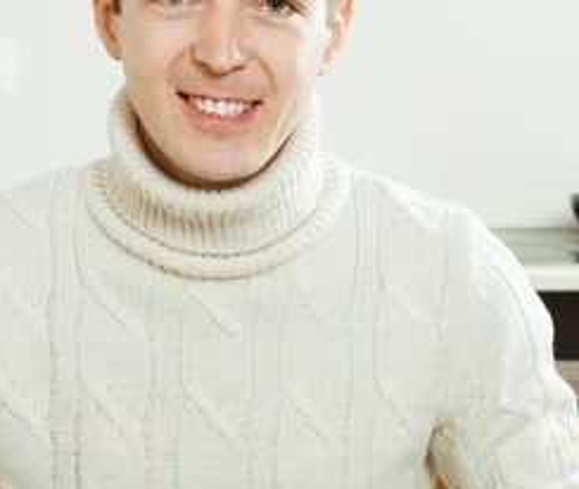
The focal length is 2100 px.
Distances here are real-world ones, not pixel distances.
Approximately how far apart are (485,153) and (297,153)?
1.76 metres

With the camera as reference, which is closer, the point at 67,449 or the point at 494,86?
the point at 67,449

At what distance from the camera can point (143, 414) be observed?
198cm

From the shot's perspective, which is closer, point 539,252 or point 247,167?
point 247,167

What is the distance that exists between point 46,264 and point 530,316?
473 mm

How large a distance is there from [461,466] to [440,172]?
176 cm

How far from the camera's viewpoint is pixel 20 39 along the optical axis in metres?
3.71

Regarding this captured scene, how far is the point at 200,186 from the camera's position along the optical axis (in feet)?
6.57

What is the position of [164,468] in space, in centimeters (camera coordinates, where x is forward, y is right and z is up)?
(196, -12, -21)

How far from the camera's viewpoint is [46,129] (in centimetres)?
372

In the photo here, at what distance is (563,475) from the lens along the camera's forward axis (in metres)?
1.97

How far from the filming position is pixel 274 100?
1943 mm

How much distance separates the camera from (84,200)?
2.05 m

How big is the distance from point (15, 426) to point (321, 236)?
0.35m

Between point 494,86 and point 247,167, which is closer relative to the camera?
point 247,167

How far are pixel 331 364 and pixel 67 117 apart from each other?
1.80 meters

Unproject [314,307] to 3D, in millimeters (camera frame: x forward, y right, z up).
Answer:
(2027, 24, -61)

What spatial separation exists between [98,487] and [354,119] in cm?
186

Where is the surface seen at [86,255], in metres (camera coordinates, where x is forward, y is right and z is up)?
(2.02, -0.20, -0.01)

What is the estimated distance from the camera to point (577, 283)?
3.17 metres

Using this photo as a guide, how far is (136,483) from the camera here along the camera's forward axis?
1.96 meters
